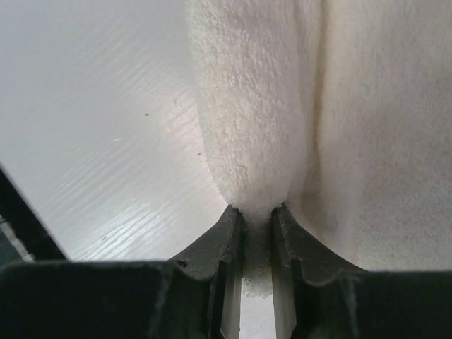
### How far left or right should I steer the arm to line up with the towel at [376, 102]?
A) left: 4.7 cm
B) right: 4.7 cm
B)

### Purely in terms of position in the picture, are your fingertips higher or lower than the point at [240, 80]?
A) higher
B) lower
B)

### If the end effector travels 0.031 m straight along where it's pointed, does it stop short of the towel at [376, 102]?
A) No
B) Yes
A)

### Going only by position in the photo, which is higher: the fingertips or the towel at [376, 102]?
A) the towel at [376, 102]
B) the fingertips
A)

